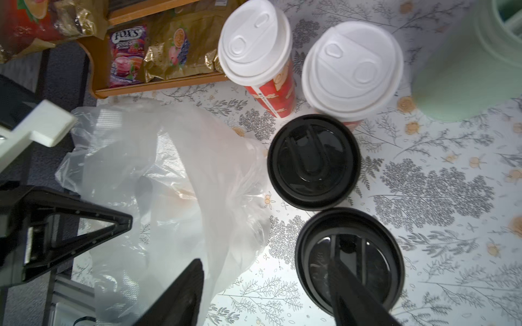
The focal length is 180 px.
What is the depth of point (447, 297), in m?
0.269
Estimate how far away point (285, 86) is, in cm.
25.7
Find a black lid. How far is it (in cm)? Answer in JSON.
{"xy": [370, 255], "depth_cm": 14.6}
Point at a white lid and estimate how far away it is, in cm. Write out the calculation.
Position in the image: (254, 46)
Opposite edges: (218, 43), (291, 43)
Span in pixels = 291 - 218 = 73 px
True span ≈ 8.6 cm
Depth = focal length × true span / span in pixels = 180 × 8.6 / 73 = 21.2 cm
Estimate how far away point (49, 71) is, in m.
0.488
